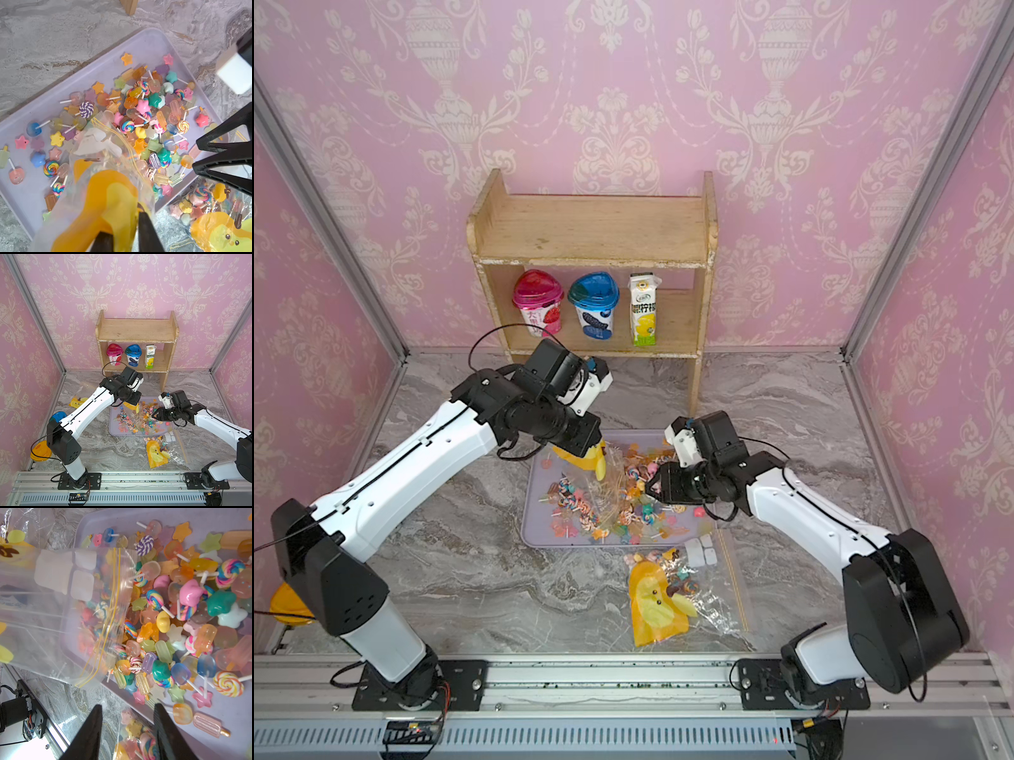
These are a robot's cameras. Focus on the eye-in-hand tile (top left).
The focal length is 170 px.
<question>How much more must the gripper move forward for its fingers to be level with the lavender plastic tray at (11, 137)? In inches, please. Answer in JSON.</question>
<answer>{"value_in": 7.2}</answer>
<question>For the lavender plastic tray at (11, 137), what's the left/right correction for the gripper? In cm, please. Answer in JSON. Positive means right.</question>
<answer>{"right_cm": -19.1}</answer>
